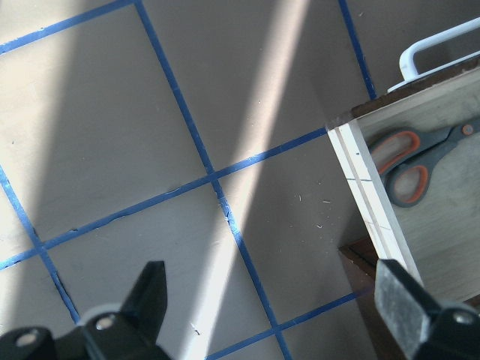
gripper-frame offset to the white handle - 13.5 cm to the right; 10.7 cm up; 19.7 cm forward.
